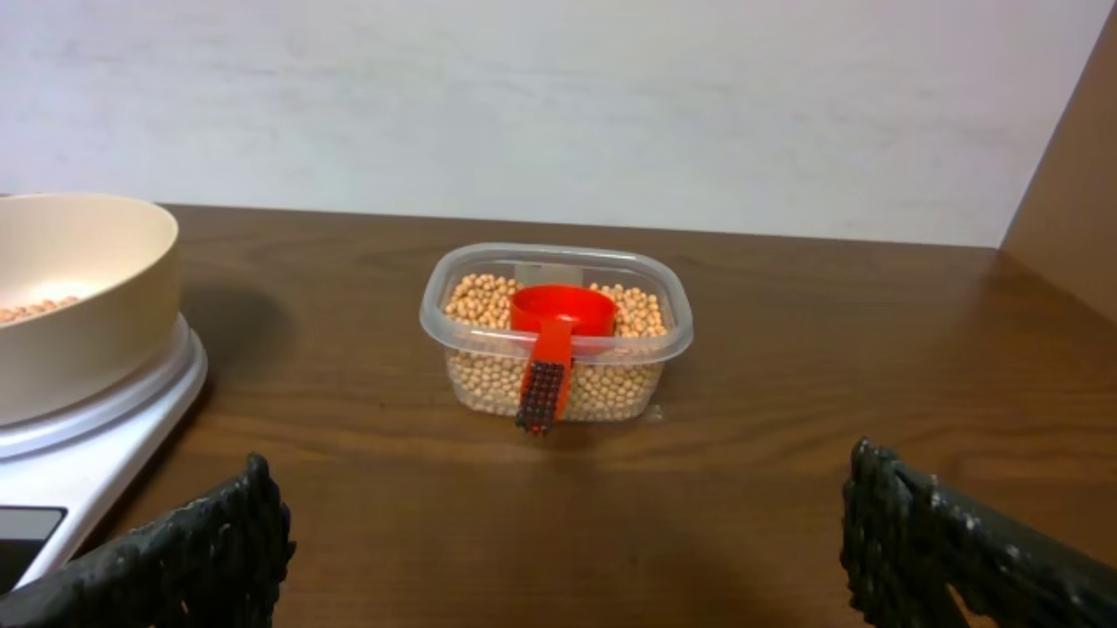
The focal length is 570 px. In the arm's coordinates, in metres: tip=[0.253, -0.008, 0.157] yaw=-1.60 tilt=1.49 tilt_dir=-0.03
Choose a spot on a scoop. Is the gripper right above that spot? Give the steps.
Scoop: at (564, 313)
Going straight down, the gripper lands: below the picture
Error right in the picture: about 0.011 m
Error up in the picture: about 0.239 m
Picture right, in the arm's axes = (cos(yaw), sin(yaw)) = (cos(-1.60), sin(-1.60)) = (-0.029, -1.000)
Picture up, in the arm's axes = (-sin(yaw), cos(yaw)) = (1.000, -0.029)
Move = error right * picture right + error up * picture up = 0.011 * (-0.029, -1.000) + 0.239 * (1.000, -0.029) = (0.239, -0.018) m
Target = tip + move = (0.253, -0.008) + (0.239, -0.018) = (0.492, -0.026) m
Distance to move = sqrt(0.239^2 + (-0.018)^2) = 0.240 m
Lined up (within 0.02 m)? 0.240 >= 0.02, so no
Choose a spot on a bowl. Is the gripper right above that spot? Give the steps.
Bowl: at (88, 243)
Going straight down, the gripper lands: below the picture
Error right in the picture: about -0.287 m
Error up in the picture: about 0.256 m
Picture right, in the arm's axes = (cos(yaw), sin(yaw)) = (cos(-1.60), sin(-1.60)) = (-0.029, -1.000)
Picture up, in the arm's axes = (-sin(yaw), cos(yaw)) = (1.000, -0.029)
Move = error right * picture right + error up * picture up = -0.287 * (-0.029, -1.000) + 0.256 * (1.000, -0.029) = (0.264, 0.280) m
Target = tip + move = (0.253, -0.008) + (0.264, 0.280) = (0.517, 0.272) m
Distance to move = sqrt(0.264^2 + 0.280^2) = 0.385 m
Lined up (within 0.02 m)? 0.385 >= 0.02, so no
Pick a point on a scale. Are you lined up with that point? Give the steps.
Scale: at (75, 452)
Going straight down, the gripper lands: below the picture
Error right in the picture: about -0.232 m
Error up in the picture: about 0.142 m
Picture right, in the arm's axes = (cos(yaw), sin(yaw)) = (cos(-1.60), sin(-1.60)) = (-0.029, -1.000)
Picture up, in the arm's axes = (-sin(yaw), cos(yaw)) = (1.000, -0.029)
Move = error right * picture right + error up * picture up = -0.232 * (-0.029, -1.000) + 0.142 * (1.000, -0.029) = (0.149, 0.228) m
Target = tip + move = (0.253, -0.008) + (0.149, 0.228) = (0.402, 0.220) m
Distance to move = sqrt(0.149^2 + 0.228^2) = 0.272 m
Lined up (within 0.02 m)? 0.272 >= 0.02, so no
